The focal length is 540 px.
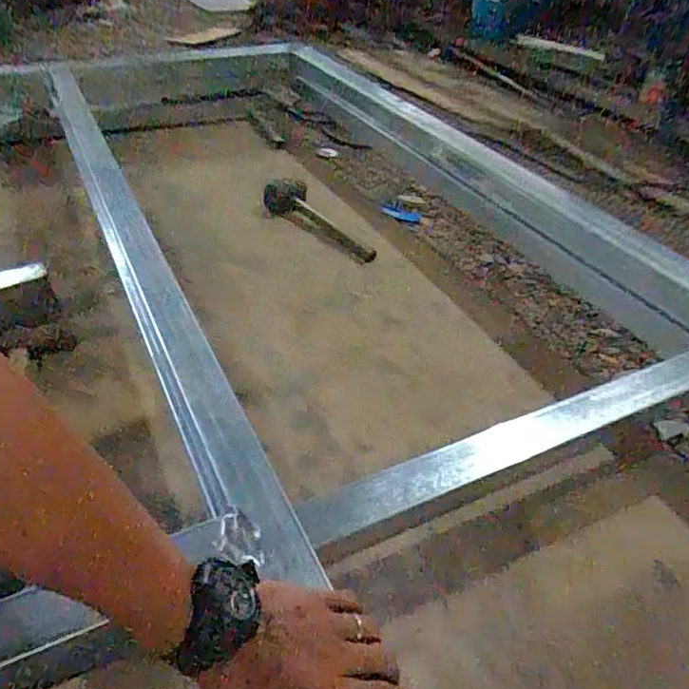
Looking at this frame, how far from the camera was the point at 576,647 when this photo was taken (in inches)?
23.43

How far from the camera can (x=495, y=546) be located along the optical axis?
2.159 feet

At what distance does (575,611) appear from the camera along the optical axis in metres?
0.625

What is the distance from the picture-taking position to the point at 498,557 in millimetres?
649

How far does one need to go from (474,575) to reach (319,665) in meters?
0.330

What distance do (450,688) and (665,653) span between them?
0.254 meters

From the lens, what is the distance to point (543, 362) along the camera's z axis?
111.3 centimetres

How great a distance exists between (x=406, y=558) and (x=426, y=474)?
0.137 metres

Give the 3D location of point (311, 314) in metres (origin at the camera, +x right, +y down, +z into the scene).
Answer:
(-0.066, -0.058, 1.041)

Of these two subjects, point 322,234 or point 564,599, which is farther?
point 322,234

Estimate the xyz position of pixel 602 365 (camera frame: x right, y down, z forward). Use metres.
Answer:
(0.478, 0.040, 1.044)

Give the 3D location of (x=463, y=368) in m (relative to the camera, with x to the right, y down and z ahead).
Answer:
(0.205, 0.042, 0.957)

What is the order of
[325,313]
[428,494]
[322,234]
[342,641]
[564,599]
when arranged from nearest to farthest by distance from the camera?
1. [342,641]
2. [428,494]
3. [564,599]
4. [325,313]
5. [322,234]

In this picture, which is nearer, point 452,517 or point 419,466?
point 419,466

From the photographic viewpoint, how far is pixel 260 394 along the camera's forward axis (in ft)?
2.832

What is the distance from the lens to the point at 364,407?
2.729 ft

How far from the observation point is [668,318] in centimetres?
92.3

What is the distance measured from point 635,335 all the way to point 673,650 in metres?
0.539

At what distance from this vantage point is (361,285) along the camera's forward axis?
110.9 cm

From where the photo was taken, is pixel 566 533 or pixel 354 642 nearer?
pixel 354 642

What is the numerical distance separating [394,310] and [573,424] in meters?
0.453

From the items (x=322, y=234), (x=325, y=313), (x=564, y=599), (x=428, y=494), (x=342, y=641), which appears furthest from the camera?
(x=322, y=234)

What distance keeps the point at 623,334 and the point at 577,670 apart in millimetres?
618
